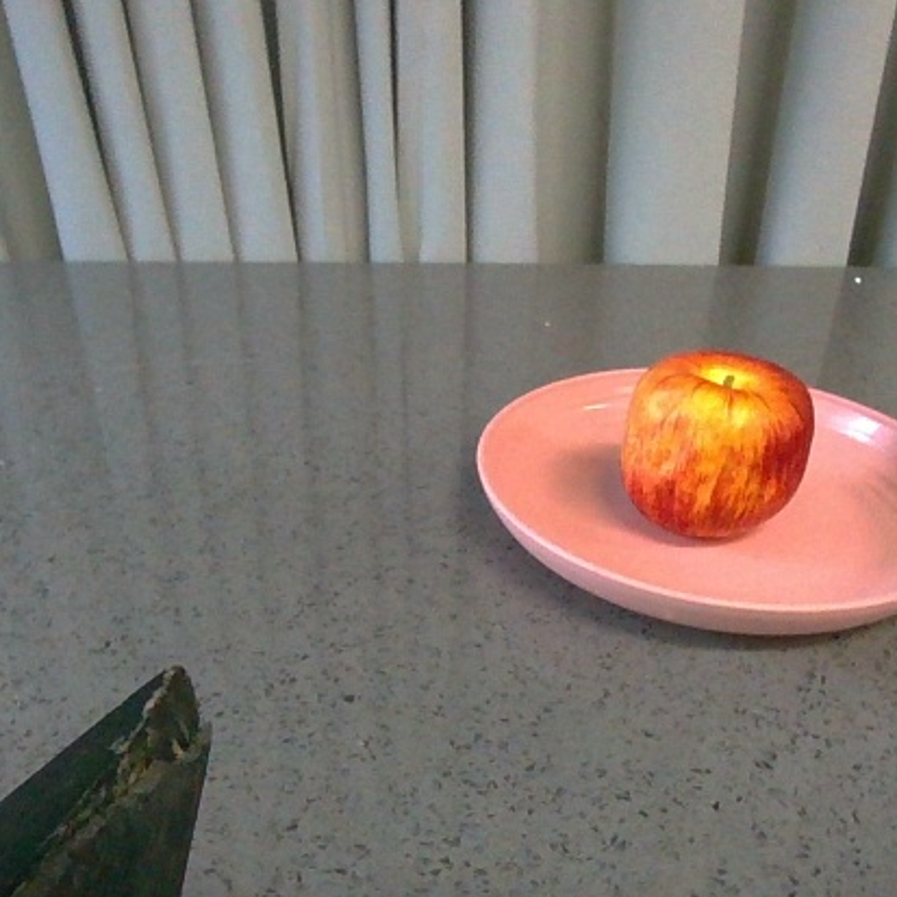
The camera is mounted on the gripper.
Camera view: the plate at x=880, y=550 left or right of the gripper?
Answer:
right
How far off is the plate at x=880, y=550 from whoever took this picture in cm? Digits only.
Answer:
33.3
